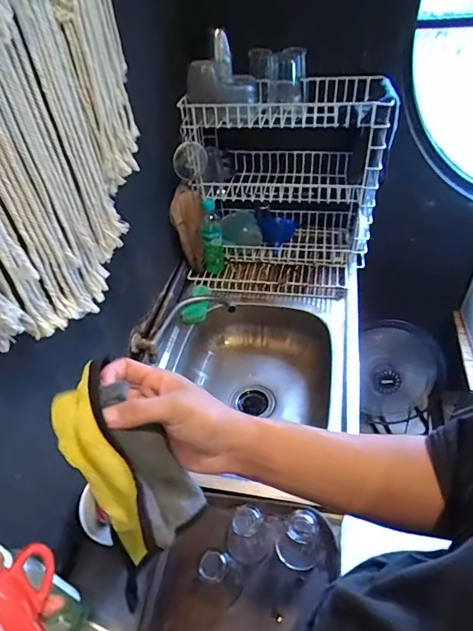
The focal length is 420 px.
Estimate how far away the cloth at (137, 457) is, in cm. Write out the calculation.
Edge pixels: (71, 389), (171, 543)
Physical size ≈ 16.2 cm
Apparent size = √((171 - 71)² + (543 - 389)²) = 184 px
Depth = focal length × physical size / apparent size = 420 × 16.2 / 184 = 37.0 cm
